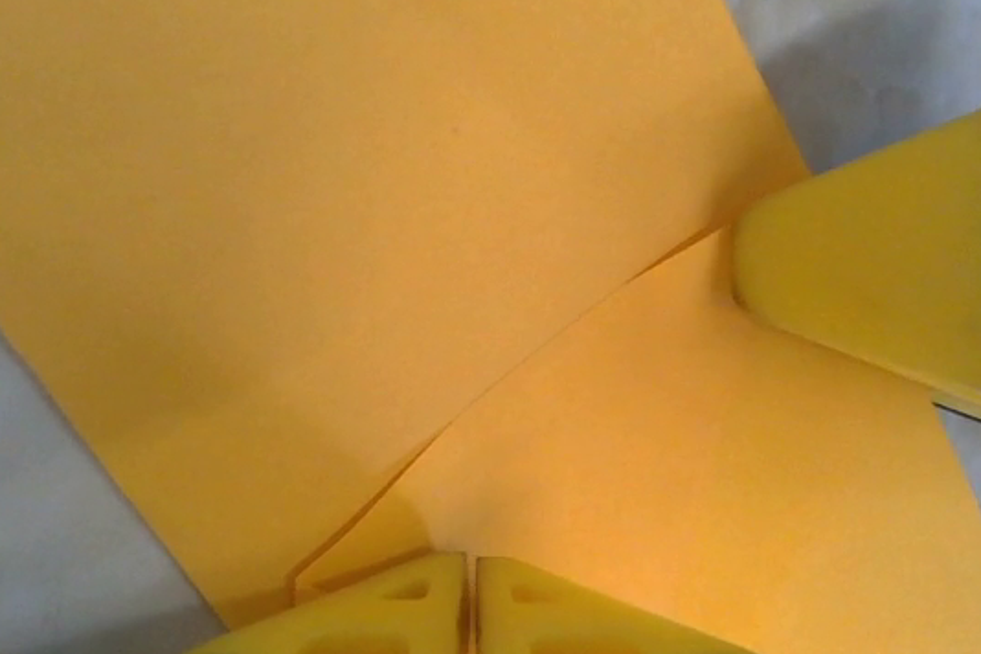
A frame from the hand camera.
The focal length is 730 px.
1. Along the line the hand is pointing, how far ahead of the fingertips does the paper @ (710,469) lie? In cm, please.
2.5 cm
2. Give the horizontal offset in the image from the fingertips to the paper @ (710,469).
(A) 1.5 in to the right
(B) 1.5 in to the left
A
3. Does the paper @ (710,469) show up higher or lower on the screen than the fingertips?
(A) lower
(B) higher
B
